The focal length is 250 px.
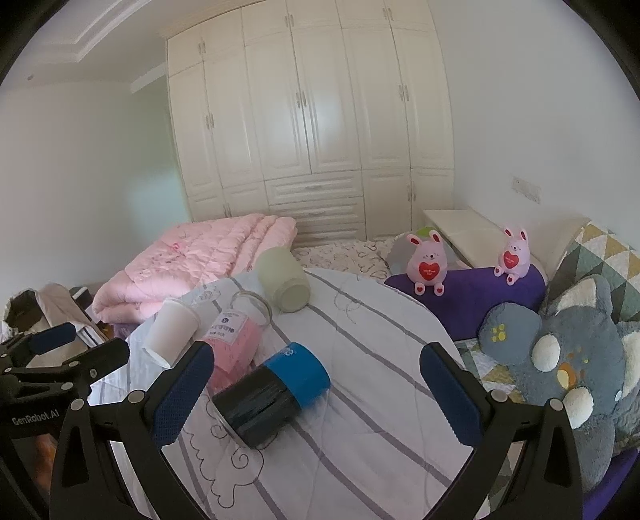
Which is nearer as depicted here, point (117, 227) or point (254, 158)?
point (254, 158)

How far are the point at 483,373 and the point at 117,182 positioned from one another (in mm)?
3330

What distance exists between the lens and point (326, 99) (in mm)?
1526

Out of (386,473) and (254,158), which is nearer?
(386,473)

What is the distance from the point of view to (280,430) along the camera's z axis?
21.4cm

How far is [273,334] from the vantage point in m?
0.347

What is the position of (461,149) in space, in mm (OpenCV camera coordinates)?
(1095, -937, 1442)

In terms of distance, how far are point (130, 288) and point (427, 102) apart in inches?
89.08

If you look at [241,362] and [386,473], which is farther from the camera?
[241,362]

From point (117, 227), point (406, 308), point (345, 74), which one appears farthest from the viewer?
point (117, 227)

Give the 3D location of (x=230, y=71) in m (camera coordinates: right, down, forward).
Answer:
(-0.693, -1.656, 1.415)

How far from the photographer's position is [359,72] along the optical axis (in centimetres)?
137.5

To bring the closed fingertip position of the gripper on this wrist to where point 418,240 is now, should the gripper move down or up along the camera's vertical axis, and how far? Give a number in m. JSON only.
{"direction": "up", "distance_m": 0.125}

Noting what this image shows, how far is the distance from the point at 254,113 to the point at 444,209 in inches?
68.54

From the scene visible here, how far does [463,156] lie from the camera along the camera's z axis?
142.9 centimetres

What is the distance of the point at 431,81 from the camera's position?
130.8 cm

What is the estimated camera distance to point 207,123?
1660 mm

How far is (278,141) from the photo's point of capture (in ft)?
5.685

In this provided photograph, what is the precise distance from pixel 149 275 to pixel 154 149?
2.633 metres

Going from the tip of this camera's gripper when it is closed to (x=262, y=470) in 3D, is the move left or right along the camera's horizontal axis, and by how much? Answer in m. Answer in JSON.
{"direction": "left", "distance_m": 0.051}

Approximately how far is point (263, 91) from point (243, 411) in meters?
2.076

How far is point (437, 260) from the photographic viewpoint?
0.584 meters

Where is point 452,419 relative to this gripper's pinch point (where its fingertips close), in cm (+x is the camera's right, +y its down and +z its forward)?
(5.1, 1.8, -5.8)

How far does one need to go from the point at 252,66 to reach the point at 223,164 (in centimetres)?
89.7

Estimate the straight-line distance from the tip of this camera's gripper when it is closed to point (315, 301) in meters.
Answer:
0.275

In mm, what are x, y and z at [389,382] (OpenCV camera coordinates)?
(83, 120, 249)

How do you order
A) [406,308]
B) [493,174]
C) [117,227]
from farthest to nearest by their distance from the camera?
[117,227], [493,174], [406,308]
